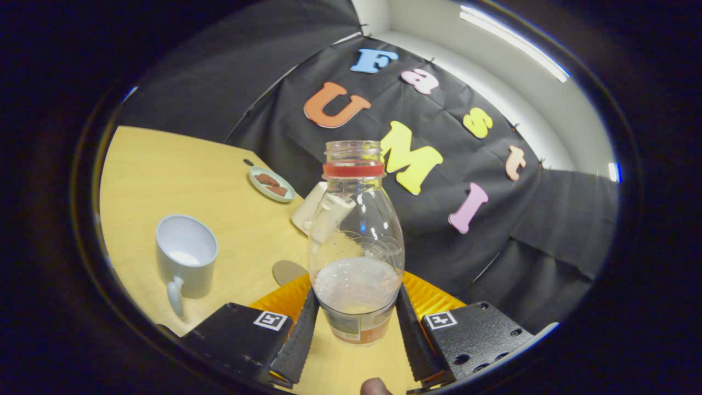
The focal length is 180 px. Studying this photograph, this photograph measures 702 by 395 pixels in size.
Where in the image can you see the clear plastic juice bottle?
(356,241)

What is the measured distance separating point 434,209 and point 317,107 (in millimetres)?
895

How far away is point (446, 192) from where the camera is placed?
32.84 inches

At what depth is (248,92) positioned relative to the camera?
28.97 inches

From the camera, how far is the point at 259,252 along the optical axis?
33.5cm

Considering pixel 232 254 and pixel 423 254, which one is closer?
pixel 232 254

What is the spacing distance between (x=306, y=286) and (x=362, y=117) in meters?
0.95

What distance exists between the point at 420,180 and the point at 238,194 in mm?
782

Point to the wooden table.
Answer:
(165, 175)

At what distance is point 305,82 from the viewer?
2.795 ft

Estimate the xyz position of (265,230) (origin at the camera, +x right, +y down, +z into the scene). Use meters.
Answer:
(-0.235, 0.076, 0.419)

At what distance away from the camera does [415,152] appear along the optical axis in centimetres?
84.3

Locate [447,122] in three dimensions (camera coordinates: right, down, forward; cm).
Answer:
(52.5, -53.9, 83.8)

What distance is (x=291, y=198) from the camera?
640 mm

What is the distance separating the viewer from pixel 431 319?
6.5cm

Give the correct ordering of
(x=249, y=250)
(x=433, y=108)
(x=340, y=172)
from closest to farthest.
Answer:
(x=340, y=172)
(x=249, y=250)
(x=433, y=108)

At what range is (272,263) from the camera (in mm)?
329

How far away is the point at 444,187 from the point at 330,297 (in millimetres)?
890

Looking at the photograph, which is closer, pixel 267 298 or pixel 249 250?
pixel 267 298
